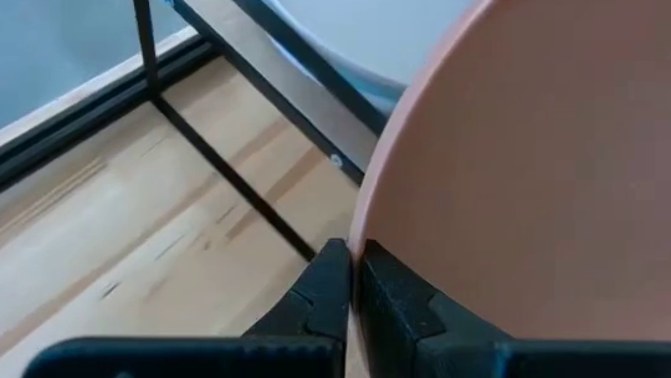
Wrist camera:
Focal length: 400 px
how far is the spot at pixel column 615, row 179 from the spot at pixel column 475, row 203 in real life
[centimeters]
5.1 cm

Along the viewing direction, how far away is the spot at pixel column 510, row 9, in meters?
0.098 m

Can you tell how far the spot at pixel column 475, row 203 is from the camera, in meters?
0.122 m

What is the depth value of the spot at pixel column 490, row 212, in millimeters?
125 mm

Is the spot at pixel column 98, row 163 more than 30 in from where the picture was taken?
No

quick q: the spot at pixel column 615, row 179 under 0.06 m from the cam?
No

